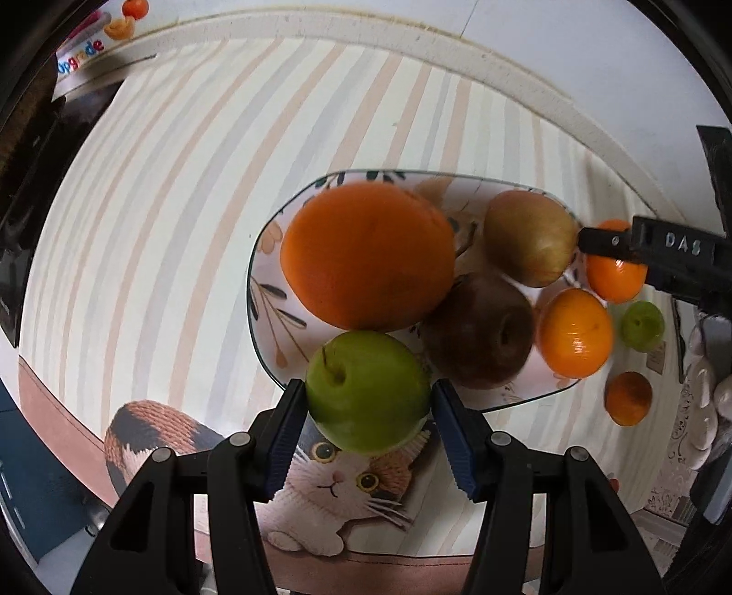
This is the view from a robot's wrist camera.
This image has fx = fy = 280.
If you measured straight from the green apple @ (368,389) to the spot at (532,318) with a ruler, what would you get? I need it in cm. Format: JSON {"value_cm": 10}
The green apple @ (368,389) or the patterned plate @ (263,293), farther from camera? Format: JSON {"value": "patterned plate"}
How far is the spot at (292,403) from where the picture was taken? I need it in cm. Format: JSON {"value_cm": 9}
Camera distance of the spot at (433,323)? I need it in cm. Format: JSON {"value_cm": 14}
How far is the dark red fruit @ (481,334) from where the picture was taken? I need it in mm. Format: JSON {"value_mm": 125}
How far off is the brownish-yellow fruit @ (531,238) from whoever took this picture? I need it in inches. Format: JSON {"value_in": 5}
